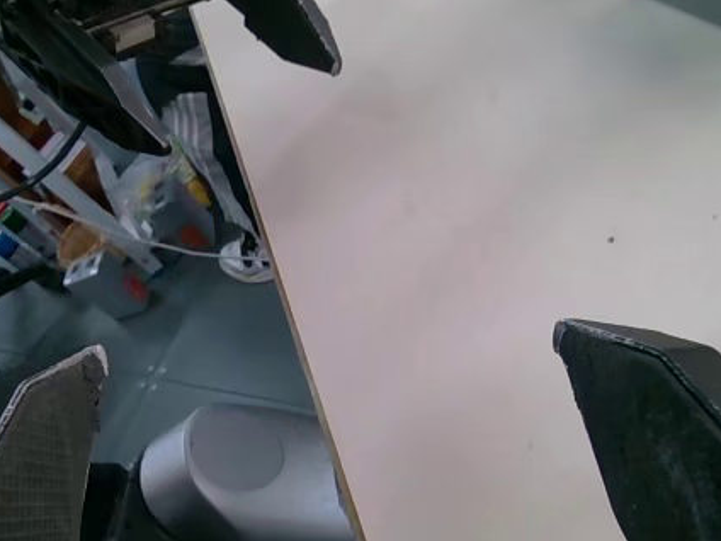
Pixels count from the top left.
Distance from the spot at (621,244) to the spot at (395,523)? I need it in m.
approx 0.098 metres

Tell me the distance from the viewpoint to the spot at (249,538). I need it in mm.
Looks like 358 millimetres.

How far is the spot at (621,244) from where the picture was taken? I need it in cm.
19.2 centimetres, roughly.

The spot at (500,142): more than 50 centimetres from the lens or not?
nope

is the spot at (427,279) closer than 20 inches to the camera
yep

